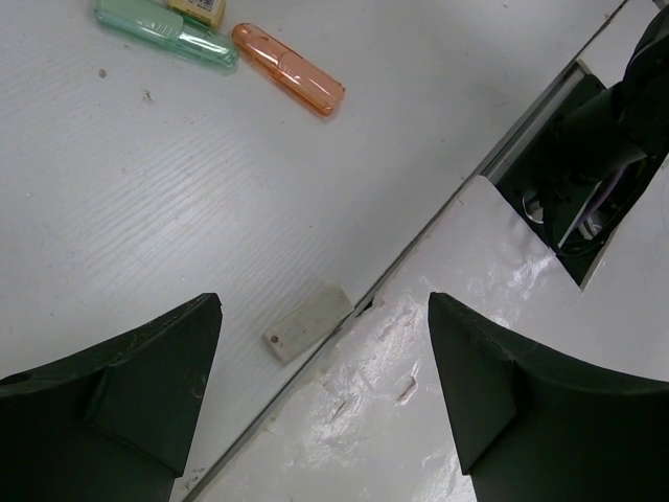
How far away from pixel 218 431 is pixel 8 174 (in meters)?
0.17

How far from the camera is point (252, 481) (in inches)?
8.54

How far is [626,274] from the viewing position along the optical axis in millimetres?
365

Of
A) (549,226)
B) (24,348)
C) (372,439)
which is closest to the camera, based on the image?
(24,348)

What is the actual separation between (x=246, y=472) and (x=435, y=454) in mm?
118

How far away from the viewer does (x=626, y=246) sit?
373 millimetres

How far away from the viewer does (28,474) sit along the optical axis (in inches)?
2.43

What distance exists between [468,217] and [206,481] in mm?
245

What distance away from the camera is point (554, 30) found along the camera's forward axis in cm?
41.2

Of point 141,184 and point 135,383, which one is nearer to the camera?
point 135,383

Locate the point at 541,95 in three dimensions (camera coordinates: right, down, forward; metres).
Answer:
(0.192, -0.151, 0.380)

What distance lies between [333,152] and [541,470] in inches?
9.62

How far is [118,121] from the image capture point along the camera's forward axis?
0.777 ft

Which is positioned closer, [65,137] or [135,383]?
[135,383]

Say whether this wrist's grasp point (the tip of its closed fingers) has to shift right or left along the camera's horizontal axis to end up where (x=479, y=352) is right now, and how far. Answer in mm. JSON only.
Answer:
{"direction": "right", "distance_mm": 39}

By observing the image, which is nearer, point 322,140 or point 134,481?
point 134,481

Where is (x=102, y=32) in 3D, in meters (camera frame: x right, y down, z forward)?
(-0.143, -0.136, 0.246)

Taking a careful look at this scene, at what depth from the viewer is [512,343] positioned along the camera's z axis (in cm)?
9.3

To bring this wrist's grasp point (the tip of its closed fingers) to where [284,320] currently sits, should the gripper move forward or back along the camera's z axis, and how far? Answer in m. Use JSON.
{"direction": "forward", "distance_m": 0.088}

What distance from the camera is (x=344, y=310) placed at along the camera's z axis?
0.817 ft

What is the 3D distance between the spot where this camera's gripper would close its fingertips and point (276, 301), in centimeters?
10.2

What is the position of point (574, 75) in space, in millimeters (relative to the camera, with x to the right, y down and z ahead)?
(238, -182, 407)

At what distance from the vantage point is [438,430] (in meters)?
0.26

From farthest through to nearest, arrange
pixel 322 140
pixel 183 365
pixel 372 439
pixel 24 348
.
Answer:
pixel 322 140 → pixel 372 439 → pixel 24 348 → pixel 183 365

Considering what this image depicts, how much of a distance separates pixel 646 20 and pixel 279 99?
48.0 cm

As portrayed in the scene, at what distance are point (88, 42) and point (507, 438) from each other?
29.3 cm

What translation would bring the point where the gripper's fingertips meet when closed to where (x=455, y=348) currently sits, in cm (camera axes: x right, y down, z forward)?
(3.9, 1.0, -3.3)
